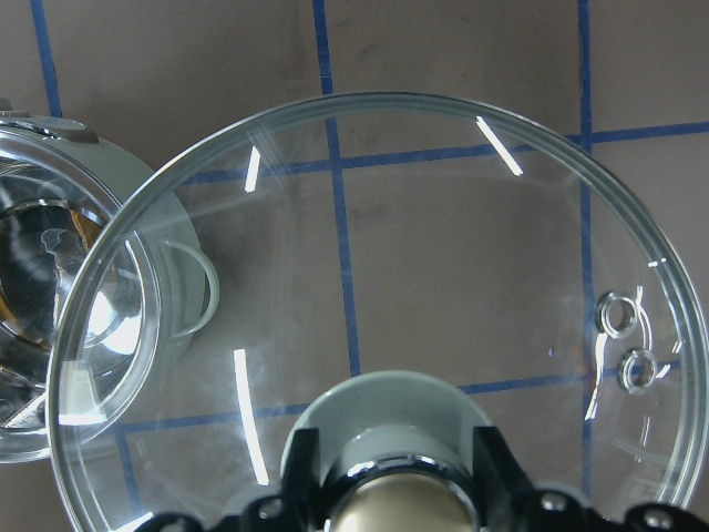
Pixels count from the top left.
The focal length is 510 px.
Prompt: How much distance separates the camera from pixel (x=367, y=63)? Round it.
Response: About 46 cm.

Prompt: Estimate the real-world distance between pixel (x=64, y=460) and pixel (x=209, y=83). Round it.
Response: approx 36 cm

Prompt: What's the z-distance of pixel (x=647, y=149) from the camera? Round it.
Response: It's roughly 49 cm from the lens.

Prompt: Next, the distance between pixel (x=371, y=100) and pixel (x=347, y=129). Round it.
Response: That's roughly 29 cm.

